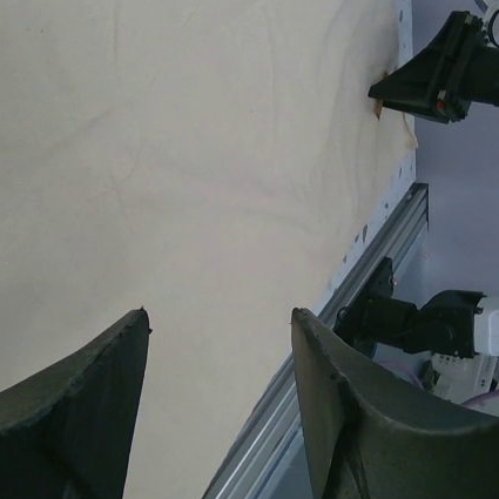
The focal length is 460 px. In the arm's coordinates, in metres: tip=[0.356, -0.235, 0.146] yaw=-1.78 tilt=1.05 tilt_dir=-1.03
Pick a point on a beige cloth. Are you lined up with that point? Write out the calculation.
Beige cloth: at (106, 134)
Going straight down, the gripper lands at: (18, 250)
Offset right in the image ≈ 0.055 m
Offset up in the image ≈ 0.057 m
Image right, in the arm's axes = (cos(yaw), sin(yaw)) = (cos(-1.78), sin(-1.78)) = (-0.208, -0.978)
Image up, in the arm's axes = (-sin(yaw), cos(yaw)) = (0.978, -0.208)
Move = offset right × image right + offset up × image up = 0.055 × (-0.208, -0.978) + 0.057 × (0.978, -0.208) = (0.044, -0.066) m
New position = tip + move = (0.356, -0.235) + (0.044, -0.066) = (0.400, -0.301) m
Distance to move = √(0.044² + (-0.066)²) = 0.079 m
Lined up (within 0.02 m)? 0.079 ≥ 0.02, so no
